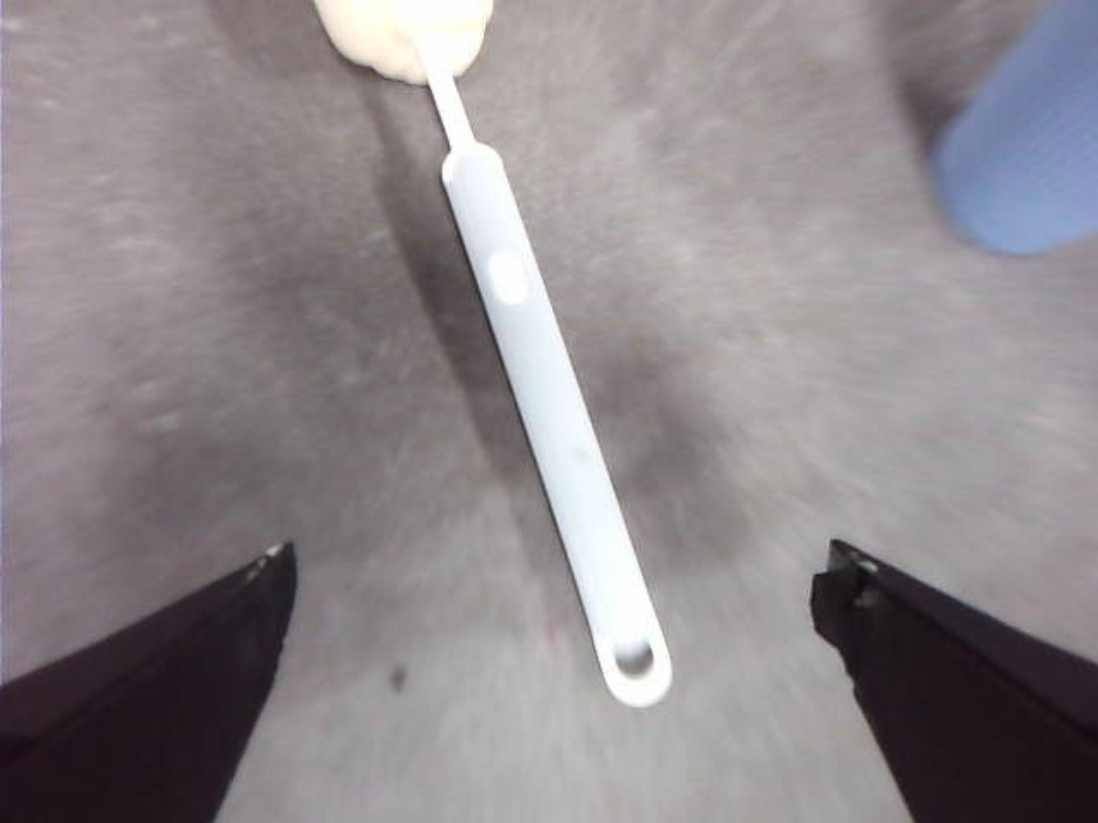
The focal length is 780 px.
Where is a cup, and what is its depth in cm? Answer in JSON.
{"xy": [1028, 144], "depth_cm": 23.7}
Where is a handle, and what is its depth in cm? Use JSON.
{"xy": [546, 403], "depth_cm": 22.4}
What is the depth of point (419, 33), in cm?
23.4
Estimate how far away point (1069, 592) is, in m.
0.250
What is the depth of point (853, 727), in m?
0.228
